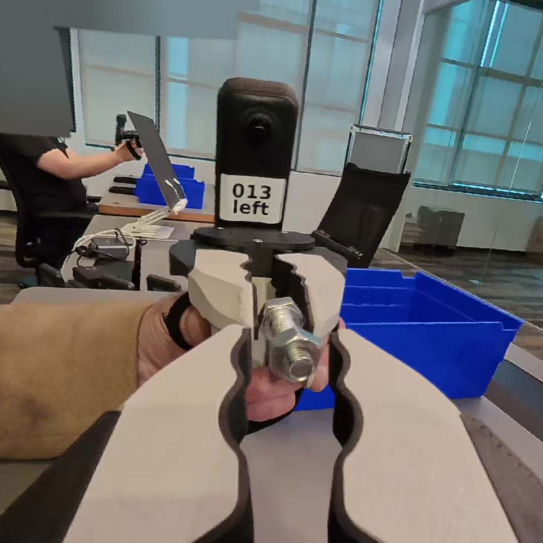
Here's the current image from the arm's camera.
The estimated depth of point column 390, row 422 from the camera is 8.7 centimetres.
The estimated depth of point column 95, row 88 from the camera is 488.9 centimetres.
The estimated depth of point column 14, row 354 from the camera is 31.0 centimetres.
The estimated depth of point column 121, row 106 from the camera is 498.0 centimetres.
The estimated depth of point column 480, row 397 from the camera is 51.7 centimetres.
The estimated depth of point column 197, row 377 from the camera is 10.3 centimetres.
